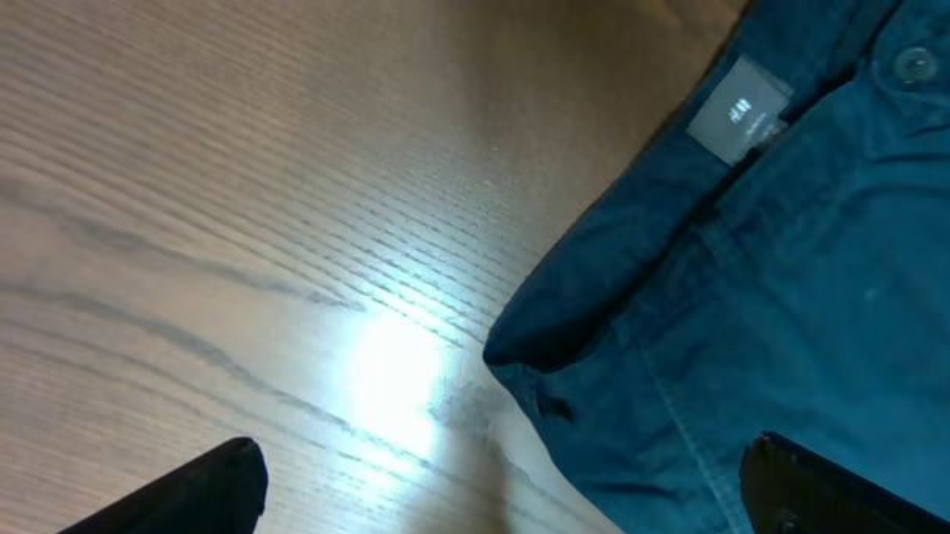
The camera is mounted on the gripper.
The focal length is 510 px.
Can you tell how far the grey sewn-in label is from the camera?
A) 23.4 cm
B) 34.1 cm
A
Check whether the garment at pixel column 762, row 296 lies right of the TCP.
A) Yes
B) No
A
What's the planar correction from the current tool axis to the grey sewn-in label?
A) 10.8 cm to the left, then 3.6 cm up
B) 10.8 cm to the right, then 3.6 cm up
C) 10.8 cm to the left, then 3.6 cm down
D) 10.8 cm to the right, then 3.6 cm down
B
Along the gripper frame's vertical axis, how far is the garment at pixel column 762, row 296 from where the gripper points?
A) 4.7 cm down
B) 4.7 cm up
A
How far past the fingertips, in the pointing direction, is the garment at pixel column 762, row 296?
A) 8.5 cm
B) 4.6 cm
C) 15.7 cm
C
